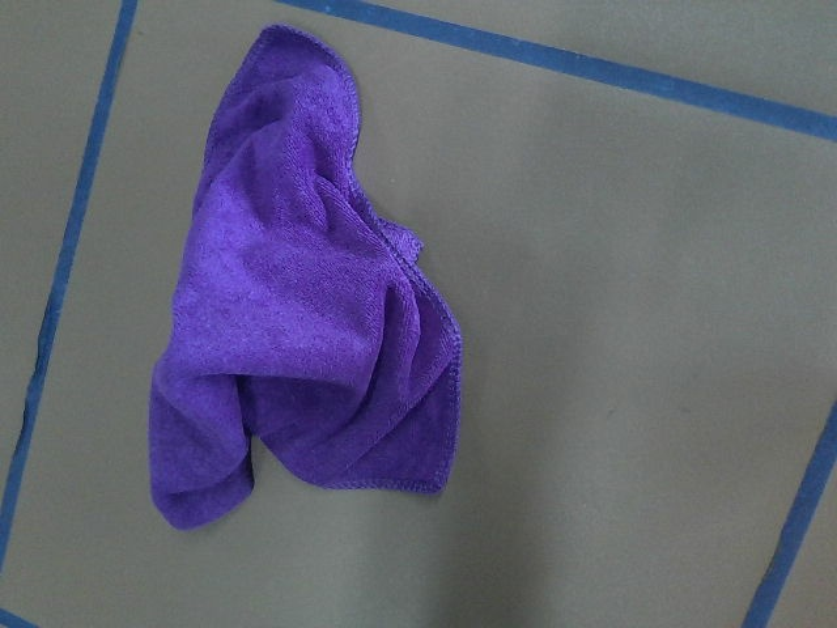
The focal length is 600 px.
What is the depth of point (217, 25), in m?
0.317
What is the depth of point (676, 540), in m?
0.284
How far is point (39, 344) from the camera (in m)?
0.351
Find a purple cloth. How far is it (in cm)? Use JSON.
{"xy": [315, 343], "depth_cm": 25.2}
